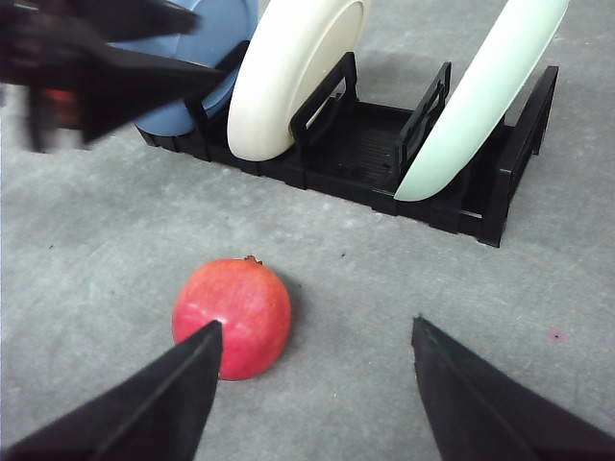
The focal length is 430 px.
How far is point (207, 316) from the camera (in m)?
0.264
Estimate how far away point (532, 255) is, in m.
0.317
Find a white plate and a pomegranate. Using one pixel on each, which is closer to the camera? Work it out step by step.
White plate: pixel (526, 26), depth ≈ 20.6 cm
Pomegranate: pixel (237, 293), depth ≈ 26.9 cm
Comparison: 20.6 < 26.9
Answer: white plate
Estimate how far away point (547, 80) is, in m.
0.315
